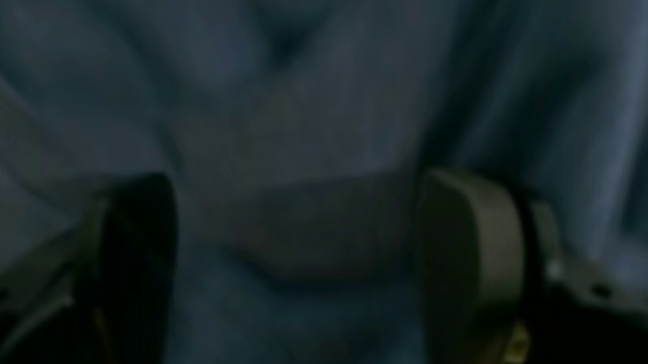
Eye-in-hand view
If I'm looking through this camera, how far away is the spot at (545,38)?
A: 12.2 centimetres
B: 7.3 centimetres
A
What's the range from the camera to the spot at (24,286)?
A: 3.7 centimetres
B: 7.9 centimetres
B
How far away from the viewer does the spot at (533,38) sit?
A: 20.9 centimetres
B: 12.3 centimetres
B
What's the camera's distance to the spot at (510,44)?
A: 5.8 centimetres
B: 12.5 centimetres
B
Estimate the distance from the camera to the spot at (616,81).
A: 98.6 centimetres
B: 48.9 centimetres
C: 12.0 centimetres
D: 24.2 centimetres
C
